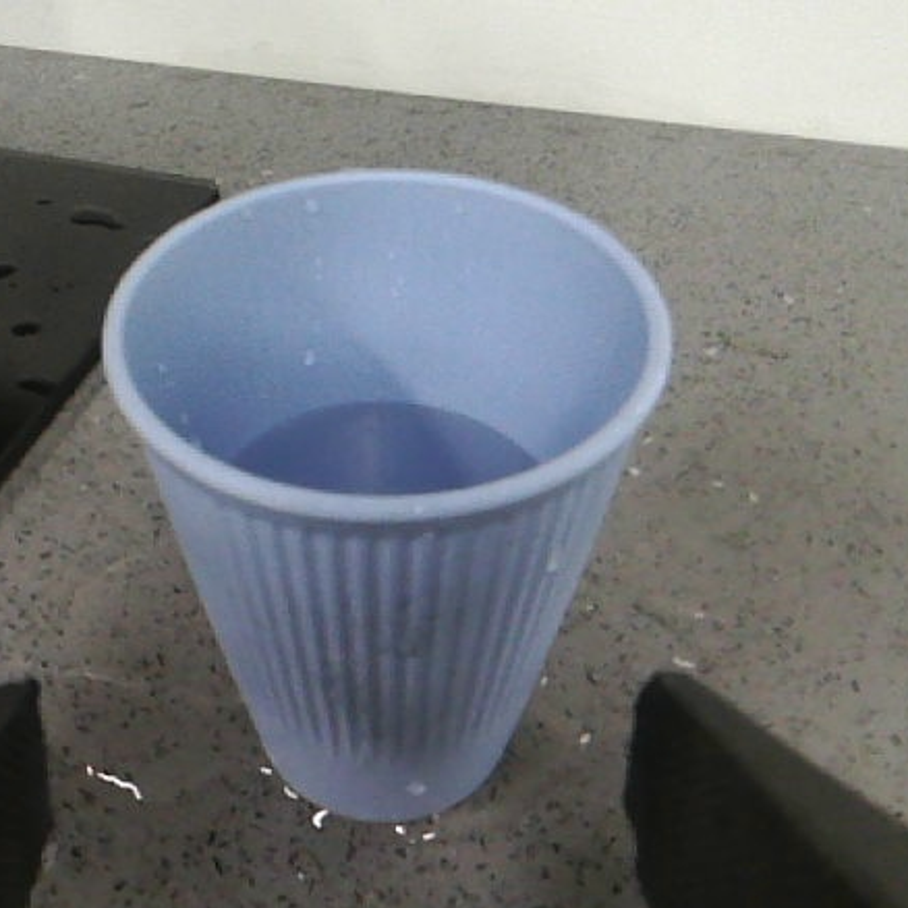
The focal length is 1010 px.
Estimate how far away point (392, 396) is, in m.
0.201
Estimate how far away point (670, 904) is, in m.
0.106
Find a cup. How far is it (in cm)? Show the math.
Position in the image: (388, 378)
Opposite edges: (316, 177), (532, 687)
Size in pixels = sqrt((532 - 316)**2 + (687 - 177)**2) = 554 px
Physical size ~ 9.9 cm
Depth = focal length * physical size / size in pixels = 1010 * 9.9 / 554 = 18.0 cm
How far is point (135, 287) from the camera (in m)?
0.158
